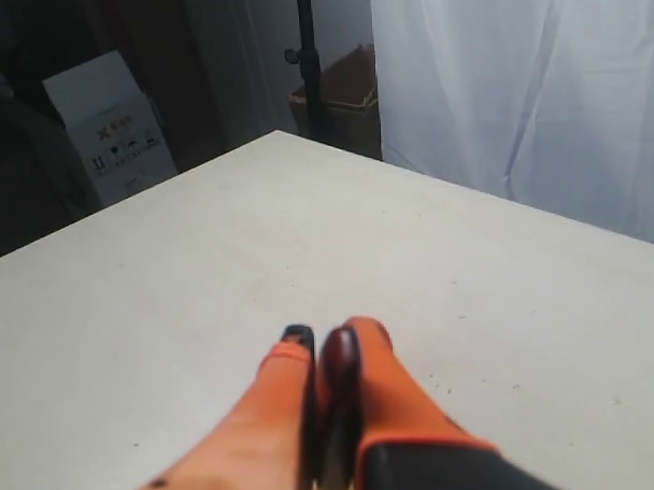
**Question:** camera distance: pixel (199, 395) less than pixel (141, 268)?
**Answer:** Yes

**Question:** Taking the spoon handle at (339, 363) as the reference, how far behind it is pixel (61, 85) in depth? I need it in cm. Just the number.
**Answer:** 103.3

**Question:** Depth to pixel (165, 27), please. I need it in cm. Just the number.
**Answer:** 144.5

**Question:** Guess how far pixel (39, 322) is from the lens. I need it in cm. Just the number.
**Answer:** 42.3

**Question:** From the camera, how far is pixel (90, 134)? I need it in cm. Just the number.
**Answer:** 119.1

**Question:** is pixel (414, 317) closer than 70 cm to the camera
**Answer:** Yes

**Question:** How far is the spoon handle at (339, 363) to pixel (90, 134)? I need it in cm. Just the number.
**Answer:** 124.5

